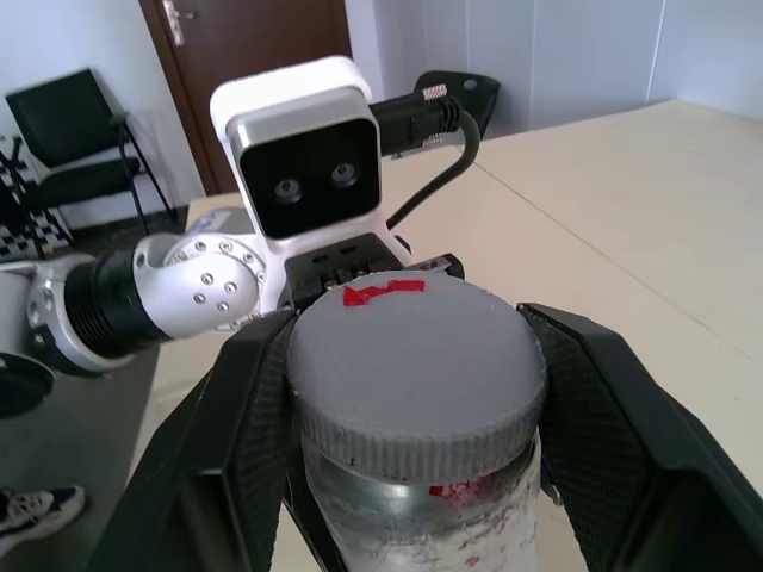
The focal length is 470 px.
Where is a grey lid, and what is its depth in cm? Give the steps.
Location: (420, 386)
Endpoints: (290, 376), (545, 376)
Size in pixels = 545 − 290 = 255 px
True size ≈ 4.3 cm
Distance from the camera = focal length × true size ÷ size in pixels = 470 × 4.3 ÷ 255 = 7.9 cm
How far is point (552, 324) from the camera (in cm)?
8.4
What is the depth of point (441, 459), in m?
0.07
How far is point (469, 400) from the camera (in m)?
0.07
